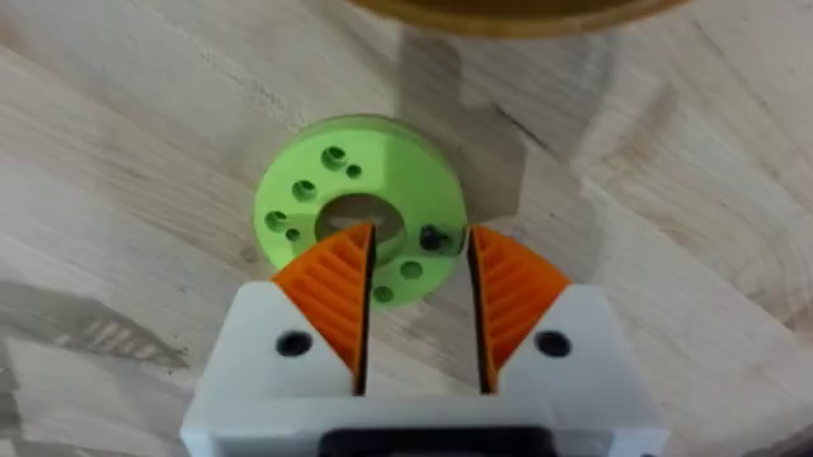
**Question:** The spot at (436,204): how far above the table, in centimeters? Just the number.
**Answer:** 1.9

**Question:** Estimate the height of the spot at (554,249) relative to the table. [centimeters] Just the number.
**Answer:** 0.0

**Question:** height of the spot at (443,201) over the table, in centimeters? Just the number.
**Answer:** 1.8

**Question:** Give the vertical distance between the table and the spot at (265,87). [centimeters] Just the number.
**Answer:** 0.0

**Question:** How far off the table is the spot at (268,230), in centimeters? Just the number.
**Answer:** 2.0

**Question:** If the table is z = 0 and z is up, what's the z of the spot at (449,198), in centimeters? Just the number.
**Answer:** 1.9

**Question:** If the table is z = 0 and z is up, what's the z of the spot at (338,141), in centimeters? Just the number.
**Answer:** 1.9

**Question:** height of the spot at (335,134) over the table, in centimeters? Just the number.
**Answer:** 1.9

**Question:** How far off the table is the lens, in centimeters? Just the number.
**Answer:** 18.1

